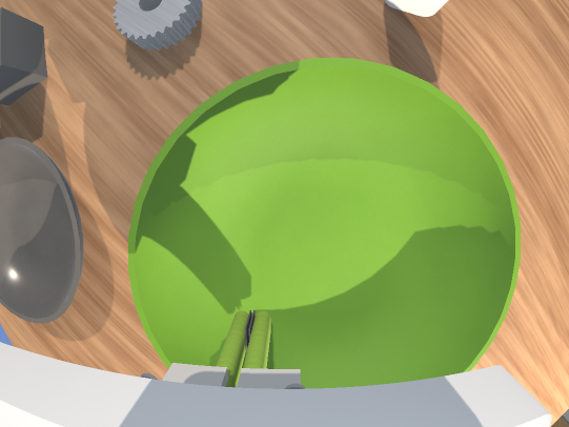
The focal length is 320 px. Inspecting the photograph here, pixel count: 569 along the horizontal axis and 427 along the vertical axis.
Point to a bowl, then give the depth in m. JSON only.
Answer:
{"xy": [24, 230], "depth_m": 0.139}

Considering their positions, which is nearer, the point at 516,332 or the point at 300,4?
the point at 300,4

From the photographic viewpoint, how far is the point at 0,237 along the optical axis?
0.135 metres

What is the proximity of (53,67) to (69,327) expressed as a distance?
0.151 meters

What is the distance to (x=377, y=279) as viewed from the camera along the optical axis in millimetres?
137

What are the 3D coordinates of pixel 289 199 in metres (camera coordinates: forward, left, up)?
(0.133, -0.002, 0.006)

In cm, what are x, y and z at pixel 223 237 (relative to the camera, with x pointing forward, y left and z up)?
(13.3, 2.6, -1.0)

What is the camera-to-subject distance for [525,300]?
14.2 centimetres

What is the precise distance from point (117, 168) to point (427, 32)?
162 mm

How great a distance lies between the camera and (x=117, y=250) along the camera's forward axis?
0.143 meters

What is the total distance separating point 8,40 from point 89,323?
0.526ft

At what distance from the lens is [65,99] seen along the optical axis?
0.430 ft

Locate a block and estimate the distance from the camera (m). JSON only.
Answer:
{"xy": [3, 59], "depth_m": 0.094}

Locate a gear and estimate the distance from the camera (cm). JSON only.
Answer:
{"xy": [165, 17], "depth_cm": 10.9}

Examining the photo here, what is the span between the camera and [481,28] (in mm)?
120

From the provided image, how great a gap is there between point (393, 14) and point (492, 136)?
7.5 cm

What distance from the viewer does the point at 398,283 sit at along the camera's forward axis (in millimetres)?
137

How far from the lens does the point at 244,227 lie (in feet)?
0.443
